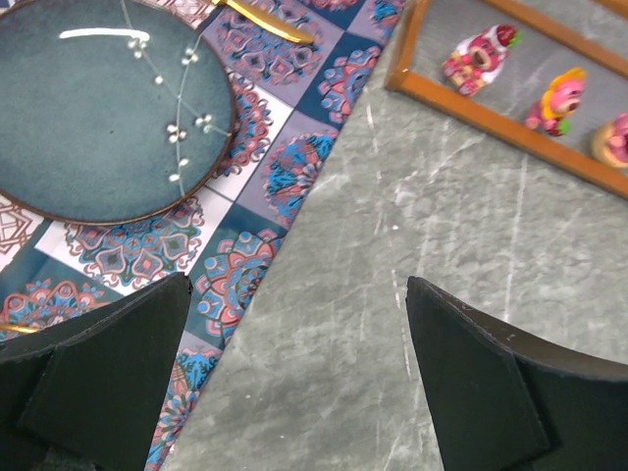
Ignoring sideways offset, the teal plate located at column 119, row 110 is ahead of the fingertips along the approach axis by 0.216 meters.
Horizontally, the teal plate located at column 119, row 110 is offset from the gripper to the left.
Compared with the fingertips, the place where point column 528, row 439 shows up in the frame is lower.
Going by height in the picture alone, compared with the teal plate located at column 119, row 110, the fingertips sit lower.
